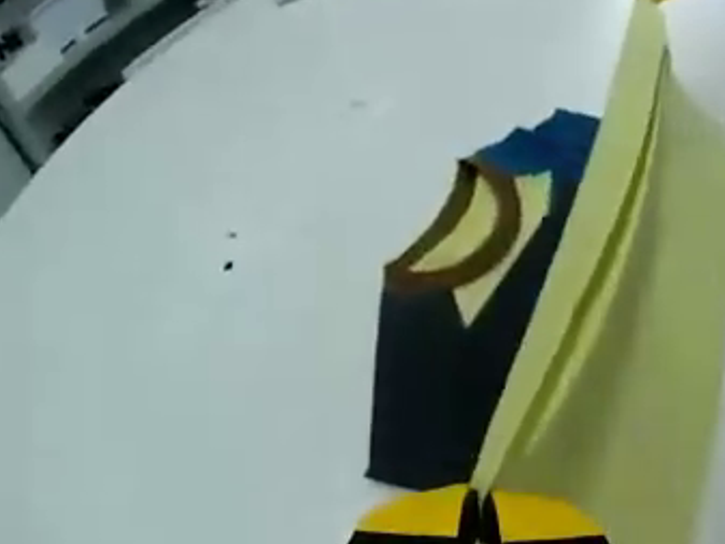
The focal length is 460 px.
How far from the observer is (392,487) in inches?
9.55

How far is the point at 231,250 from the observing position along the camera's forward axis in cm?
39.0

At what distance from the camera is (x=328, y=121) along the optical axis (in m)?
0.472

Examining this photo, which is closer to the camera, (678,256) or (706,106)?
(678,256)

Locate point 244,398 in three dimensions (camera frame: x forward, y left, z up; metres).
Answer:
(0.303, 0.085, -0.085)

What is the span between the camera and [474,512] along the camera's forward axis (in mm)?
98

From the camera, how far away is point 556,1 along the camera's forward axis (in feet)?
1.869

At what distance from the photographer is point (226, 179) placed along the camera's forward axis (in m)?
0.455

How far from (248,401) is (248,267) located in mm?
116

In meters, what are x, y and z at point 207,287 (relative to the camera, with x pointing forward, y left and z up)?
(0.373, 0.133, -0.012)

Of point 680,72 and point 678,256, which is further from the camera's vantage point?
point 680,72

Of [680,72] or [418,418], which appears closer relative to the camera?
[418,418]

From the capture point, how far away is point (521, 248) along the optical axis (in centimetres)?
31.1

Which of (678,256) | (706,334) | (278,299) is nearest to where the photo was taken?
(706,334)

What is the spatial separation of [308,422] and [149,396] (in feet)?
0.470

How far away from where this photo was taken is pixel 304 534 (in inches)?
9.39

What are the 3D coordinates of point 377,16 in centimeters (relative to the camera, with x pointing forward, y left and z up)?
(63.4, -0.2, 39.5)

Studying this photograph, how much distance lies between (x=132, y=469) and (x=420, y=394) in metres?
0.228

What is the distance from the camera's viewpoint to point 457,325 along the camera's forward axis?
289 millimetres

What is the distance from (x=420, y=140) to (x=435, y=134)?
0.65 inches

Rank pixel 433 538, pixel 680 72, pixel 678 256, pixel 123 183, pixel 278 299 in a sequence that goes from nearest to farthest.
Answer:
pixel 433 538
pixel 678 256
pixel 278 299
pixel 680 72
pixel 123 183

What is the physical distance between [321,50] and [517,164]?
14.79 inches

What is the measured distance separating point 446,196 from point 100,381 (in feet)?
1.117
